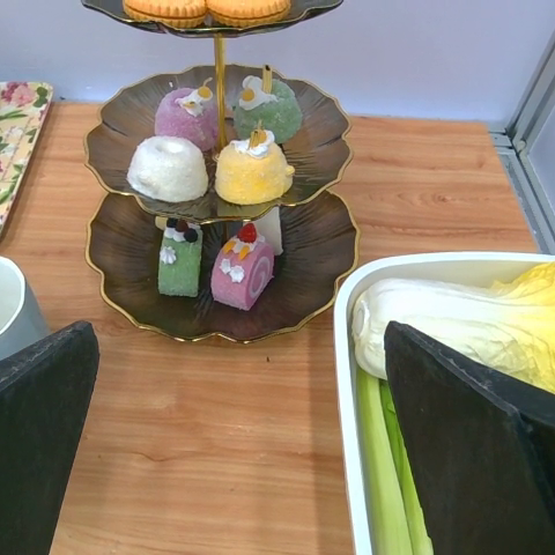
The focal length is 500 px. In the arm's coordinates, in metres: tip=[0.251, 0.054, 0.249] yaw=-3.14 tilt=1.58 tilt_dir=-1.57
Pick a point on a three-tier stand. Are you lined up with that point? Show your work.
Three-tier stand: at (319, 230)
Going straight down, the gripper lands at: (230, 531)
Offset right in the image ≈ 0.080 m
Offset up in the image ≈ 0.261 m
Image right, in the arm's axes = (cos(yaw), sin(yaw)) = (cos(-3.14), sin(-3.14)) = (-1.000, -0.002)
Image up, in the arm's axes = (-sin(yaw), cos(yaw)) = (0.002, -1.000)
Move = offset right · image right + offset up · image up = 0.080 · (-1.000, -0.002) + 0.261 · (0.002, -1.000) = (-0.079, -0.261) m
New position = tip + move = (0.251, 0.054) + (-0.079, -0.261) = (0.172, -0.207) m
Length of the move = √((-0.079)² + (-0.261)²) = 0.273 m
Lined up (within 0.02 m)? 0.273 ≥ 0.02, so no
